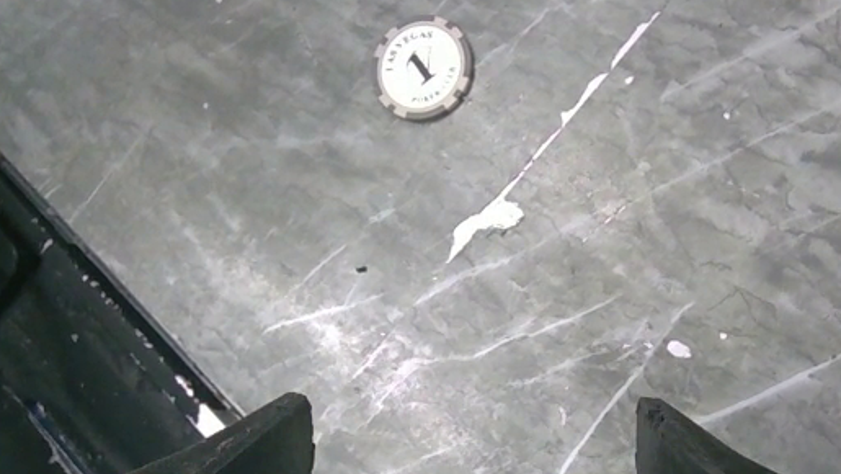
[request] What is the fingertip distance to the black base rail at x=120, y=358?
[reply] 21.6 cm
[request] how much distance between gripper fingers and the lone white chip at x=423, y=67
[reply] 16.6 cm
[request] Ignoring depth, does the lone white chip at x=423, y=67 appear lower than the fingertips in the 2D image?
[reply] no
